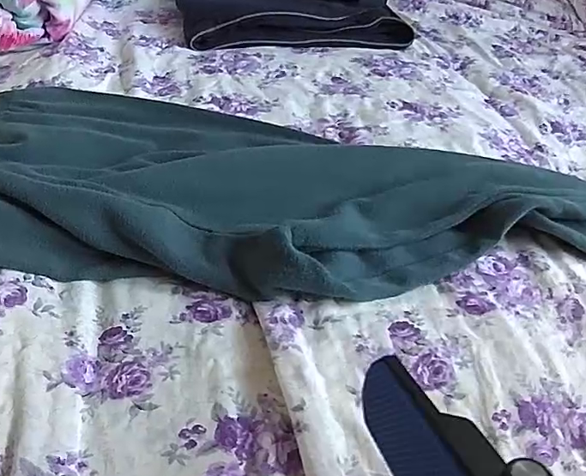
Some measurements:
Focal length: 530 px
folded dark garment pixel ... (x=286, y=5)
